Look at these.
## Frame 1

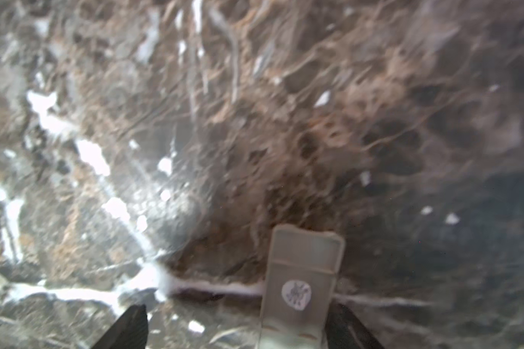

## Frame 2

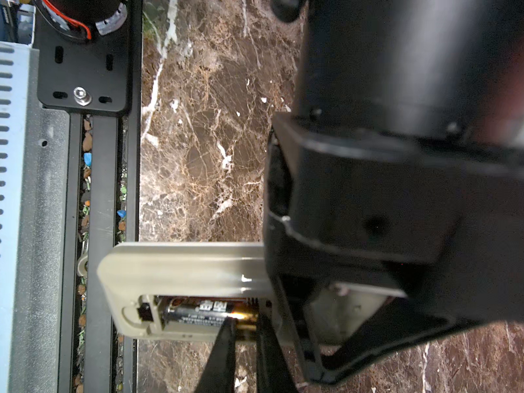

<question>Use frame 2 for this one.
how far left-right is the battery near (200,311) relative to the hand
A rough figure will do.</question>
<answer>Left by 2 cm.</answer>
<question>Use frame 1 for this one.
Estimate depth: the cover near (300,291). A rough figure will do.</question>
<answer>9 cm.</answer>
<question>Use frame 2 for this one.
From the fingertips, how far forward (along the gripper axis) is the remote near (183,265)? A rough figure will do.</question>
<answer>1 cm.</answer>
